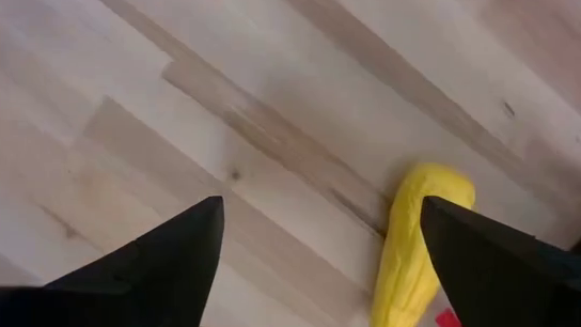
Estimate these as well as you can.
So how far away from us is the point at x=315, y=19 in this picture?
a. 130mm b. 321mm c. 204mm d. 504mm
c

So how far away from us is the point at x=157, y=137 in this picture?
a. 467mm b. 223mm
b

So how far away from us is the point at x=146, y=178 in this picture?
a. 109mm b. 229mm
b

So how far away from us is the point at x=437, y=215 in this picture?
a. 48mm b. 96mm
b

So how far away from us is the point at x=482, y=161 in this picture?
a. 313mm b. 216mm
b

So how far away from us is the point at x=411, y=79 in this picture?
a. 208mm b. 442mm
a

